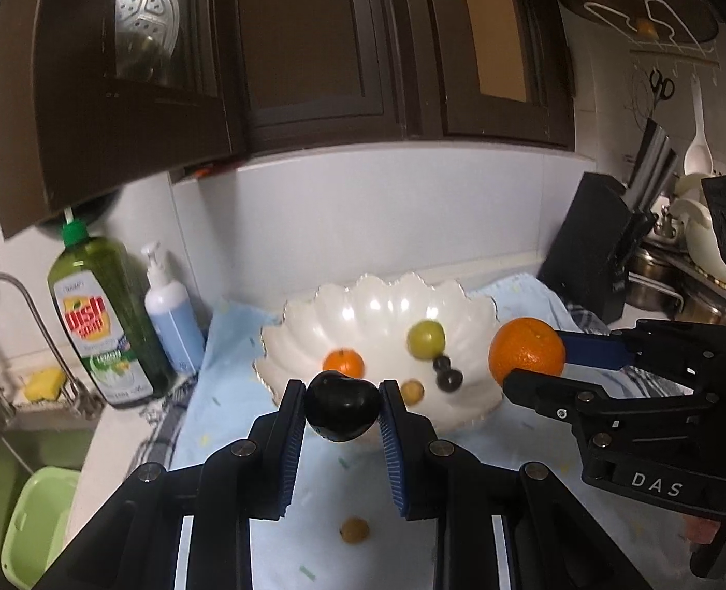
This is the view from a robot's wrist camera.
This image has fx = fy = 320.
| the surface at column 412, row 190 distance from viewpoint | 16.9 in |
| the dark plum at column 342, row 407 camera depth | 4.2 in |
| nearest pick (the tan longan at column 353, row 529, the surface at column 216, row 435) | the tan longan at column 353, row 529 |
